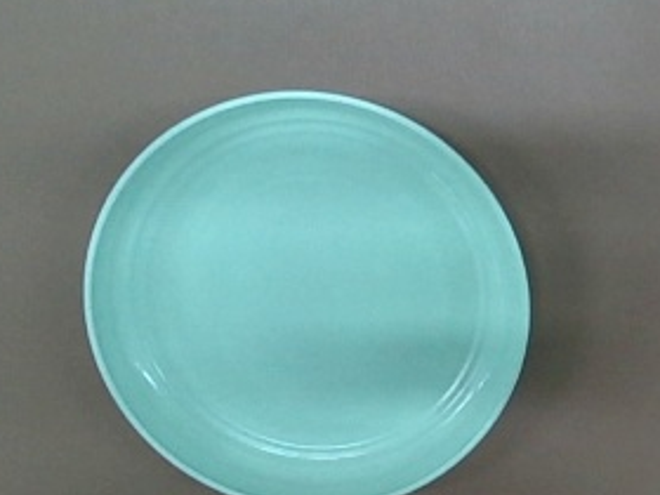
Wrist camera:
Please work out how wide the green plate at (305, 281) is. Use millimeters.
197

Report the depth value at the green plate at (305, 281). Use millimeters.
428

